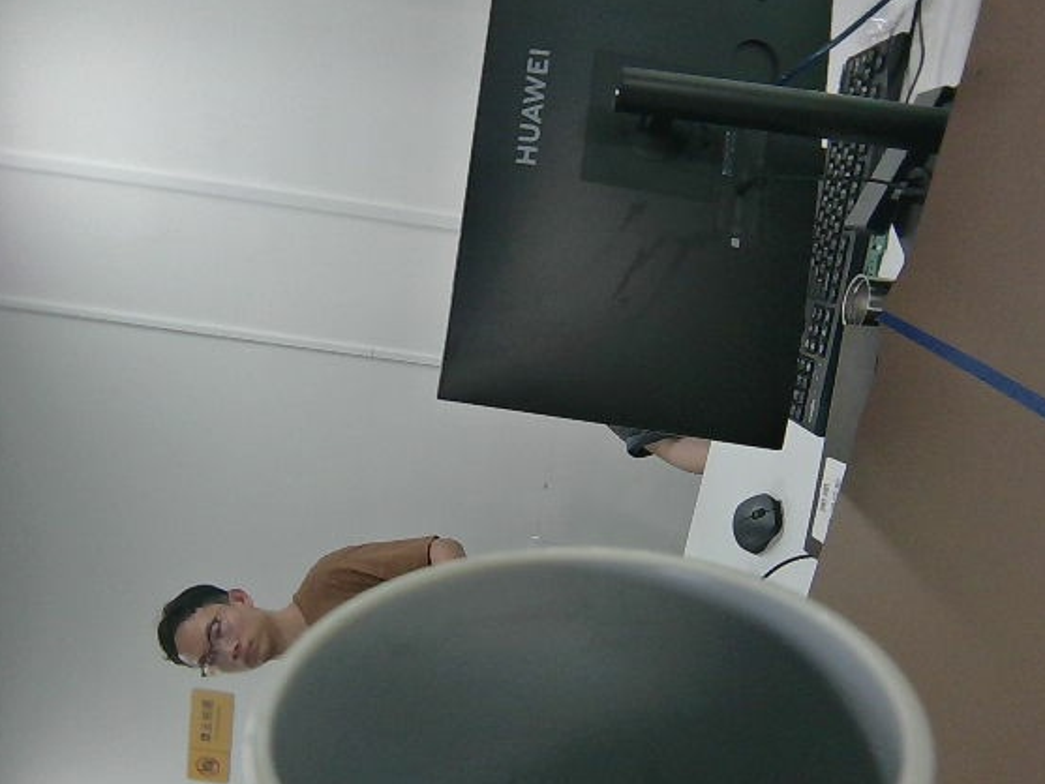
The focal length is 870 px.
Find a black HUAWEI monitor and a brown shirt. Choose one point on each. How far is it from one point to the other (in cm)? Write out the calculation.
Black HUAWEI monitor: at (650, 207), depth: about 77.1 cm
Brown shirt: at (318, 599), depth: about 204.4 cm
Gap across the image: about 84.1 cm
Depth gap = 204.4 - 77.1 = 127.3 cm
Distance = sqrt(gap across the image^2 + depth gap^2) = sqrt(84.1^2 + 127.3^2) = 152.6 cm
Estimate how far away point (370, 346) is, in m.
2.65
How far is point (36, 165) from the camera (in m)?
2.49
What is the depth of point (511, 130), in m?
0.77
